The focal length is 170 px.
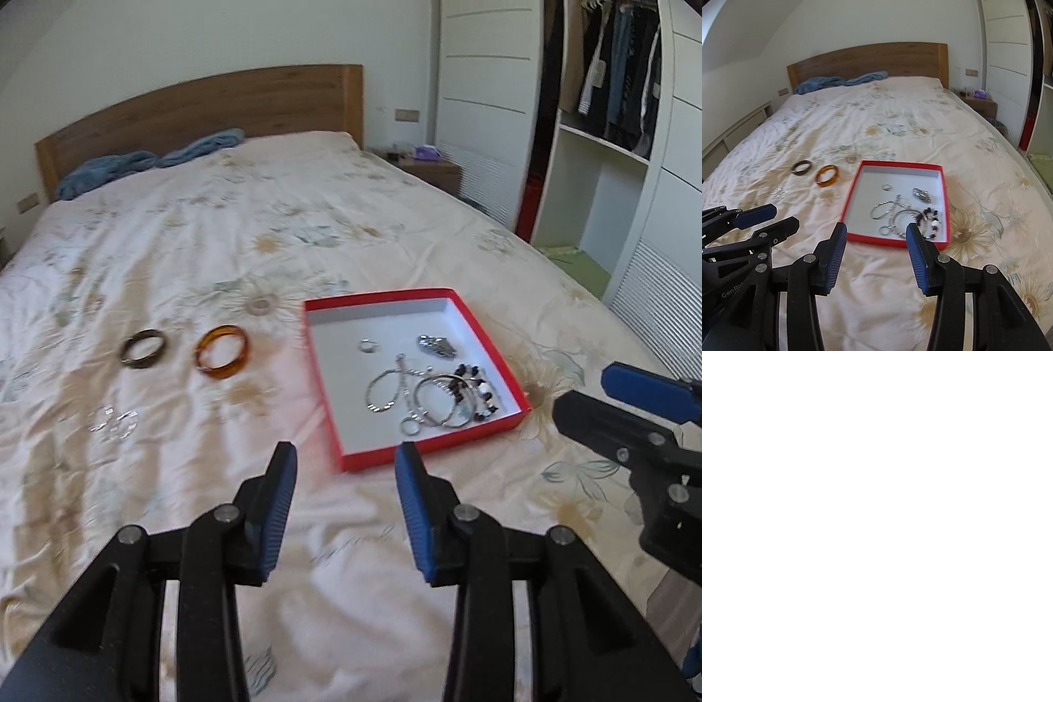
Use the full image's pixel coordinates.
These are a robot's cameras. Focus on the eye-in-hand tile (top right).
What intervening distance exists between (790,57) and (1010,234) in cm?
239.7

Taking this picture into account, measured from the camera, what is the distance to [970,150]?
0.471 metres

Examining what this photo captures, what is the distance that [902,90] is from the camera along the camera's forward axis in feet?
3.924

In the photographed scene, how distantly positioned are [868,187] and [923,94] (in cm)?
101.5

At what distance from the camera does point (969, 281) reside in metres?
0.061

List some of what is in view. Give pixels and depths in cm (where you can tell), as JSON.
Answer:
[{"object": "amber bangle", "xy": [827, 175]}, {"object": "clear bracelet", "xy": [779, 192]}, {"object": "nightstand", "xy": [979, 101], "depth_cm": 136.1}, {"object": "dark bangle", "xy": [802, 166]}]

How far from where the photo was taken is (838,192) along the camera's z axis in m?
0.417

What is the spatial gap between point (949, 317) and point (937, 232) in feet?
0.915

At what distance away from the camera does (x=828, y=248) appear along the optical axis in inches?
3.41

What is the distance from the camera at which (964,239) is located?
0.906 ft

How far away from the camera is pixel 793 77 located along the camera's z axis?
1.606 meters

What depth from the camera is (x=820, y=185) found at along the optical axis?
0.445 meters

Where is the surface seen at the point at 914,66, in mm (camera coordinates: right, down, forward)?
(400, -1188, 1494)

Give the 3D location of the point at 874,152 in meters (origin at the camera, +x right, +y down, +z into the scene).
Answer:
(-0.010, -0.073, 0.526)

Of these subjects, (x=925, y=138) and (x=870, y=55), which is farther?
(x=870, y=55)

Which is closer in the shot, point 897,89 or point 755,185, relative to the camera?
point 755,185

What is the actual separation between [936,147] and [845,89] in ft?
3.796

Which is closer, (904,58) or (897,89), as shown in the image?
(897,89)
